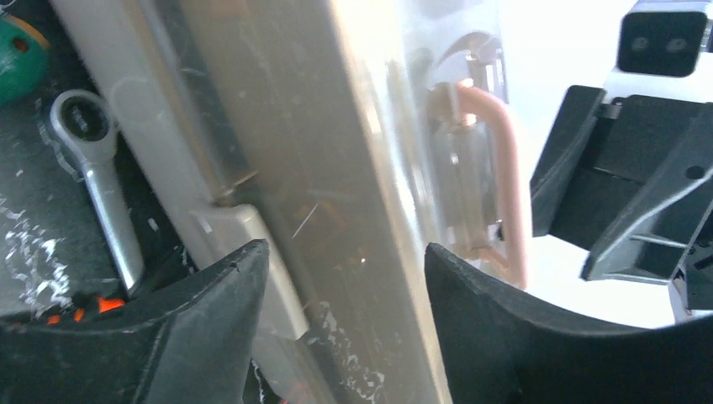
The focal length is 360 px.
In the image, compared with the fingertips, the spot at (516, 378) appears lower.
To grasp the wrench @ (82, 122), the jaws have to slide left.
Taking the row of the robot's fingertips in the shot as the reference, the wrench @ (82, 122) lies above it.
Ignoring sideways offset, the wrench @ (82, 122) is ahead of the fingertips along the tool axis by 4 inches.
